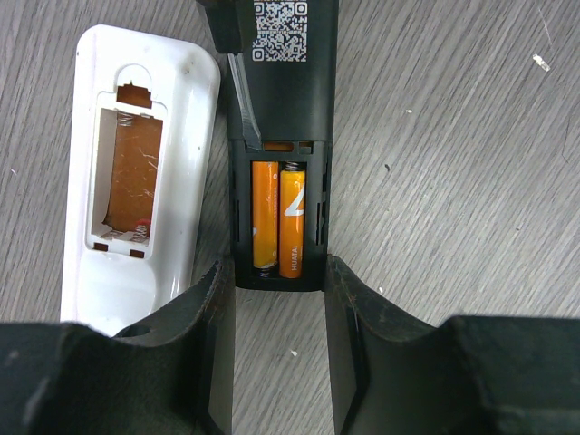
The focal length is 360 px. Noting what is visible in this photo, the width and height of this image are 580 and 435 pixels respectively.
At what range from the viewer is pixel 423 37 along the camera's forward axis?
136 mm

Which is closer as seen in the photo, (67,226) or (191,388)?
(191,388)

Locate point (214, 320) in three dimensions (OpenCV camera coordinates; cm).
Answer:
(-1.9, 2.4, 8.6)

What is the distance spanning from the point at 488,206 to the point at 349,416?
10.9 cm

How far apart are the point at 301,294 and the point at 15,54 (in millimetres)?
148

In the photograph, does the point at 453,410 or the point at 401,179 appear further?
the point at 401,179

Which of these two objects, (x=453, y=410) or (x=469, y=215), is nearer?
(x=453, y=410)

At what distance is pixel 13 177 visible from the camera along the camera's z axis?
14.5cm

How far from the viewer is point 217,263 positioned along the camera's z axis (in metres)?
0.133

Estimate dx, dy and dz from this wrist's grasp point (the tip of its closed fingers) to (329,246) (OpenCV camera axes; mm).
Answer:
(20, -7, 4)

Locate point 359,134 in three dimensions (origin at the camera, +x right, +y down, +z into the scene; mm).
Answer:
(28, -34, 143)

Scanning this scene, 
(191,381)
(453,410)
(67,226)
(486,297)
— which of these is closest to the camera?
(453,410)

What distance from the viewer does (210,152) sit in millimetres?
143

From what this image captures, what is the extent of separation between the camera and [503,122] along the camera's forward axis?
143 mm

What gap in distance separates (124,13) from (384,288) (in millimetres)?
152

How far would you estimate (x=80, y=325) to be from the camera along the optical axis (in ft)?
0.124

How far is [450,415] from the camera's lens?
42 mm

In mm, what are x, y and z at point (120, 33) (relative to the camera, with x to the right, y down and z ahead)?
(-57, -62, 118)

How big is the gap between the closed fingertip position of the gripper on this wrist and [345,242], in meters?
0.028

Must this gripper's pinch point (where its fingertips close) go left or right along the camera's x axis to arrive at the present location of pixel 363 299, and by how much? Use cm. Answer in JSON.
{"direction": "right", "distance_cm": 2.3}

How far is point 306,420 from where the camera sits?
0.172 m

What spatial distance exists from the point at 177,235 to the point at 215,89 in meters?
0.055

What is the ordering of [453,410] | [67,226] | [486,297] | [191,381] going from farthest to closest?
[486,297]
[67,226]
[191,381]
[453,410]

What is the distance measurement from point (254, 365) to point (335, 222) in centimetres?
7.7

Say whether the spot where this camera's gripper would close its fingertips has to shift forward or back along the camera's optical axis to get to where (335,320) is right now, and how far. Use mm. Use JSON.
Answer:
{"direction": "back", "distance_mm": 43}

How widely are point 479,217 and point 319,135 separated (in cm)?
8.0

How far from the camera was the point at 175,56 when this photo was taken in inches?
4.66
